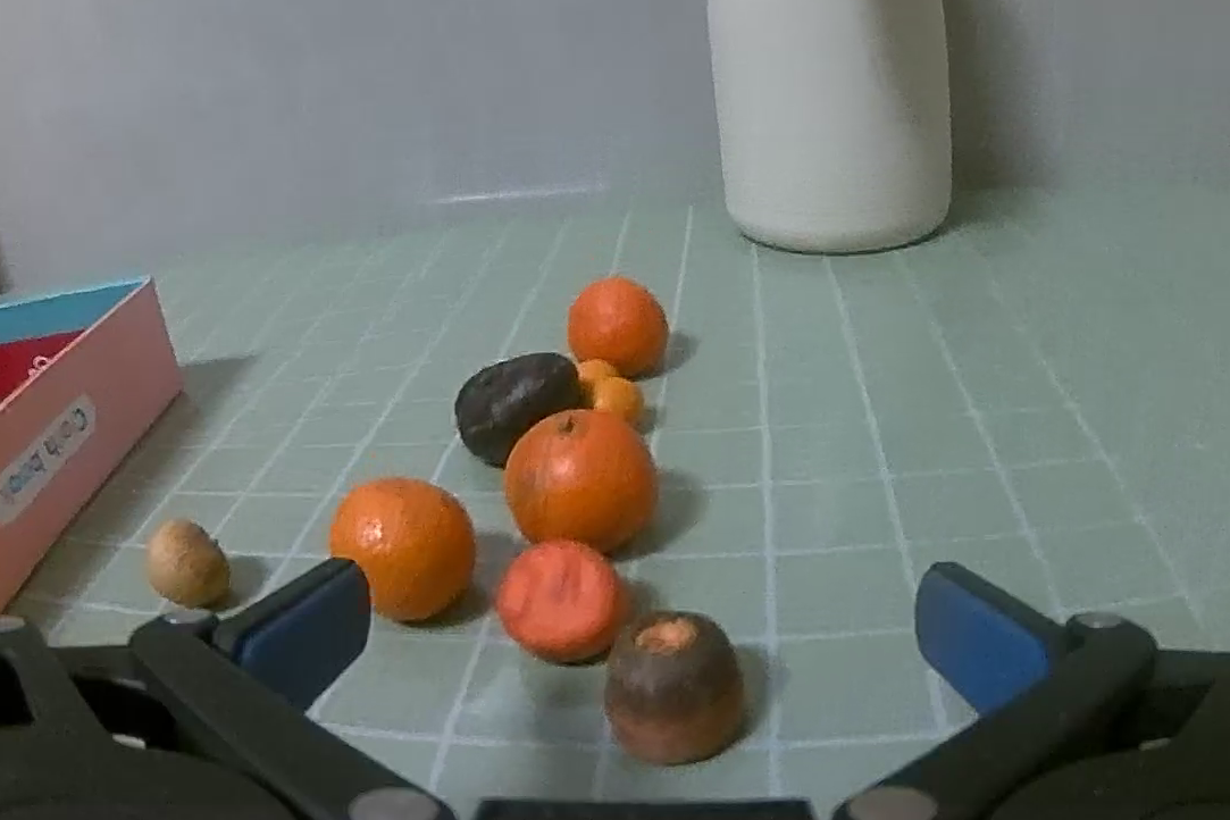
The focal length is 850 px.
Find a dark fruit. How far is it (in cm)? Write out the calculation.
Pixel: (511, 393)
Edge pixels: (462, 440), (568, 358)
Size in pixels = sqrt((568 - 462)^2 + (440 - 358)^2) = 134 px
True size: about 4.5 cm
Depth = focal length * true size / size in pixels = 850 * 4.5 / 134 = 28.5 cm
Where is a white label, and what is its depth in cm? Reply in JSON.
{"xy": [26, 476], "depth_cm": 25.1}
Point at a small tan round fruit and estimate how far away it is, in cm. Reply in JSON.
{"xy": [190, 572], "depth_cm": 22.1}
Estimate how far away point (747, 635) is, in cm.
20.5
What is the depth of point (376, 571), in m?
0.205
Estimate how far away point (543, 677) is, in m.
0.198
